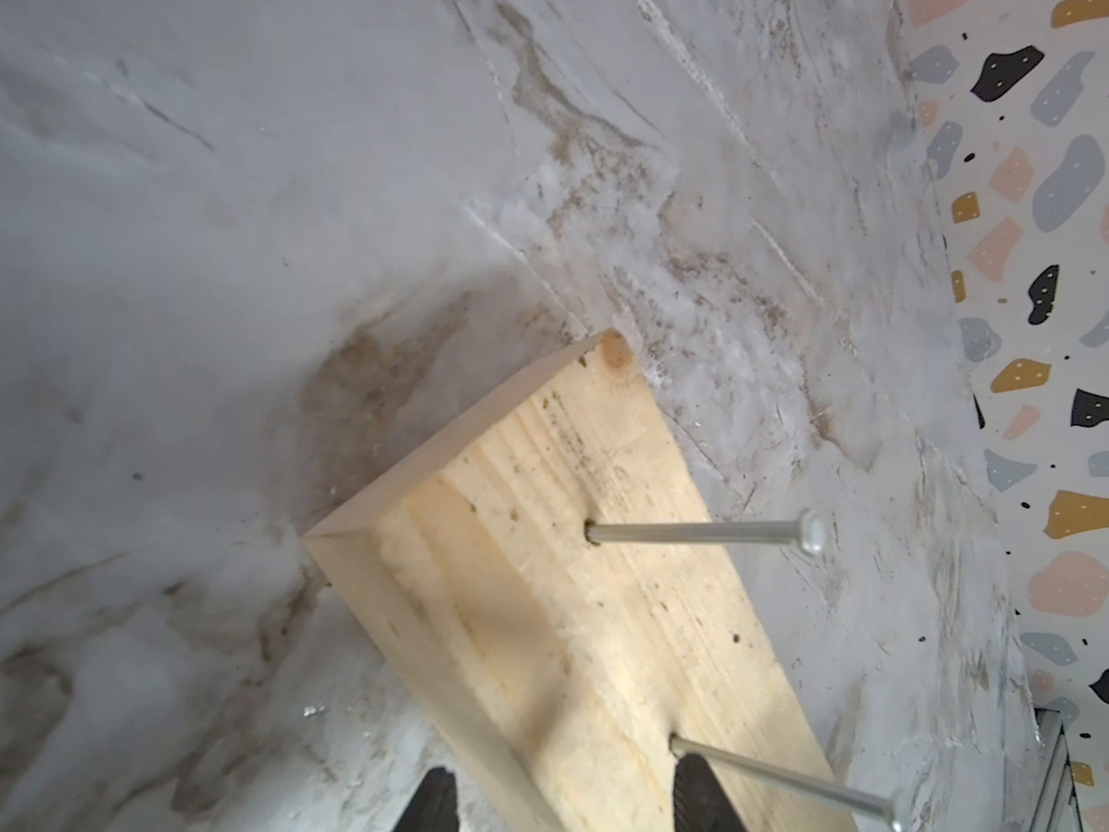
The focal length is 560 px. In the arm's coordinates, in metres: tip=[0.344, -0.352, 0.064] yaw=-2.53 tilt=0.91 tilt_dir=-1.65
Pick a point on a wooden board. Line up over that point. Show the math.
Wooden board: at (564, 650)
Spot straight below the gripper: (502, 775)
Gap right in the picture ≈ 0.010 m
Gap up in the picture ≈ 0.021 m
Picture right, in the arm's axes = (cos(yaw), sin(yaw)) = (cos(-2.53), sin(-2.53)) = (-0.819, -0.574)
Picture up, in the arm's axes = (-sin(yaw), cos(yaw)) = (0.574, -0.819)
Move = gap right × picture right + gap up × picture up = 0.010 × (-0.819, -0.574) + 0.021 × (0.574, -0.819) = (0.004, -0.023) m
Target = tip + move = (0.344, -0.352) + (0.004, -0.023) = (0.348, -0.375) m
Length of the move = √(0.004² + (-0.023)²) = 0.023 m
Lined up before moving (within 0.02 m)? 0.023 ≥ 0.02, so no
